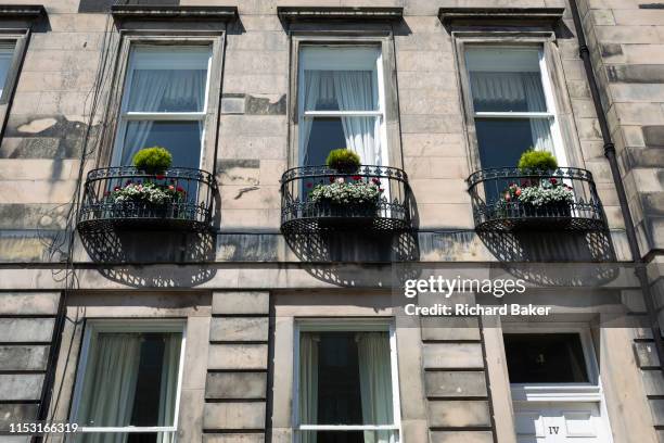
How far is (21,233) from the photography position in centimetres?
706

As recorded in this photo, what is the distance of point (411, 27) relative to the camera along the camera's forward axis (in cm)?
889

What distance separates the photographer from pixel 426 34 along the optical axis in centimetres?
882

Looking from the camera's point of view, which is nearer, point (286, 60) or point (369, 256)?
point (369, 256)

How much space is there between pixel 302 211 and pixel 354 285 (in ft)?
4.04

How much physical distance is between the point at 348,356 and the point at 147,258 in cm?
300

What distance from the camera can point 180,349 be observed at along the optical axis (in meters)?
6.85

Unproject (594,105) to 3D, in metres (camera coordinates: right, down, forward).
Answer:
(4.15, -1.83, 8.20)

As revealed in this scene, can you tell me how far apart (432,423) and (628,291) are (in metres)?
3.26

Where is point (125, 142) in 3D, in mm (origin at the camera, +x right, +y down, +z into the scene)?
(-3235, -1231, 8102)

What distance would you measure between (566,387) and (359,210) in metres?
3.62

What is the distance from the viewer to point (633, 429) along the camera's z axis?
6.30m

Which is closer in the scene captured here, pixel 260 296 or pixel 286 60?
pixel 260 296

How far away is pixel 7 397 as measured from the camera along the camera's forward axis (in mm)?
6184

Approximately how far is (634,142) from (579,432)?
13.6 ft

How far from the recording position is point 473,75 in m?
8.93

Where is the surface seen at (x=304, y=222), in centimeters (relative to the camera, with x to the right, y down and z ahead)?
(-37, 1, 700)

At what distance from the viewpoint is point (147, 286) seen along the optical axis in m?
6.83

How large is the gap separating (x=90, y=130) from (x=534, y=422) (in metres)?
7.54

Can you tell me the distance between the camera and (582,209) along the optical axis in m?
7.22
